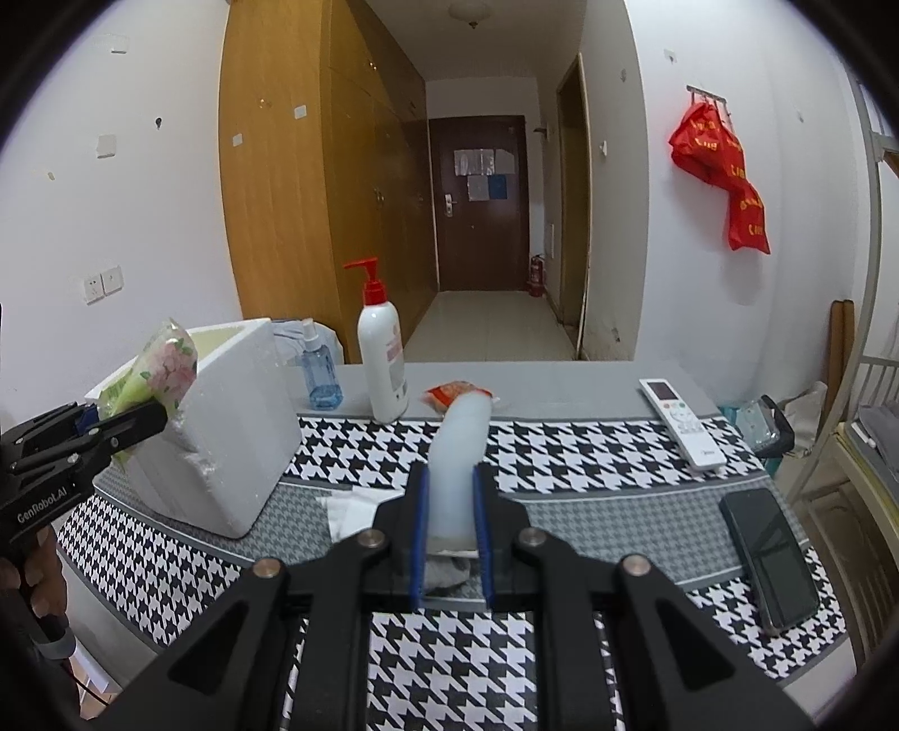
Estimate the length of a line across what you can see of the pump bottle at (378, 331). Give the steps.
True size ≈ 19.8 cm
Endpoints: (366, 258), (394, 420)
Size in the image = √((394 − 366)² + (420 − 258)²) = 164 px
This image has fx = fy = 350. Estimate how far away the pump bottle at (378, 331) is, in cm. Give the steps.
Depth = focal length × true size ÷ size in the image = 350 × 19.8 ÷ 164 = 42.3 cm
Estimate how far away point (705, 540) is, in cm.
22.5
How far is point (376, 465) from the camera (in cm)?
36.2
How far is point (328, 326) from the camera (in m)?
1.51
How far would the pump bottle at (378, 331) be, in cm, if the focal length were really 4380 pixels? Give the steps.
Depth = focal length × true size ÷ size in the image = 4380 × 19.8 ÷ 164 = 528.8 cm
